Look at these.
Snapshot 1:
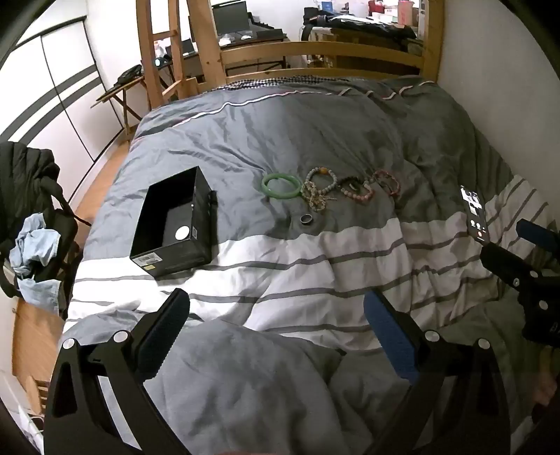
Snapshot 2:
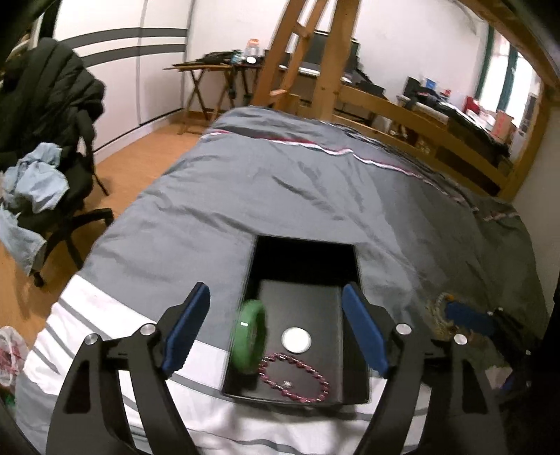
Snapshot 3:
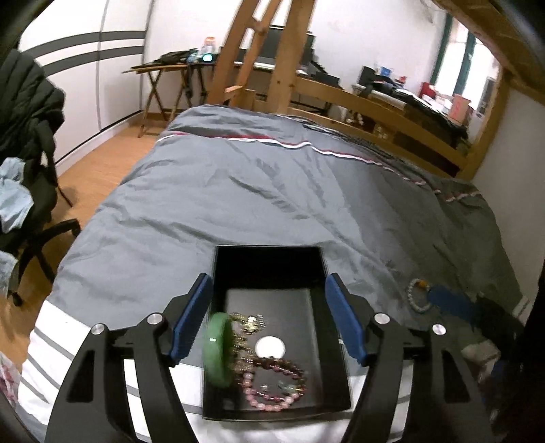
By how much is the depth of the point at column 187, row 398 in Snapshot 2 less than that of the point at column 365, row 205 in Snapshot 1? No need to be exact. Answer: 22 cm
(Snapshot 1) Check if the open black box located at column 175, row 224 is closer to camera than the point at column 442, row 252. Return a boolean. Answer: False
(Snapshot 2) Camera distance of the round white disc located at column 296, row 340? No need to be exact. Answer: 22 cm
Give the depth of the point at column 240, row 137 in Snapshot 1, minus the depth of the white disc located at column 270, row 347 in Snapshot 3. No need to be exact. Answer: 28 cm
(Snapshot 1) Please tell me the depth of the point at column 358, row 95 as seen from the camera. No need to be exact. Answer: 54 cm
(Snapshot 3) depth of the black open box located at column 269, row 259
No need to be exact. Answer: 24 cm
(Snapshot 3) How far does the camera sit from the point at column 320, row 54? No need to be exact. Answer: 143 cm
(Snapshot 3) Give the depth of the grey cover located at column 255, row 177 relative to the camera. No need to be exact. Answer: 38 cm
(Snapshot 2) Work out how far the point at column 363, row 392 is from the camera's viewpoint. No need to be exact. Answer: 14 cm
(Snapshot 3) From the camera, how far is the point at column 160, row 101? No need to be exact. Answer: 180 cm
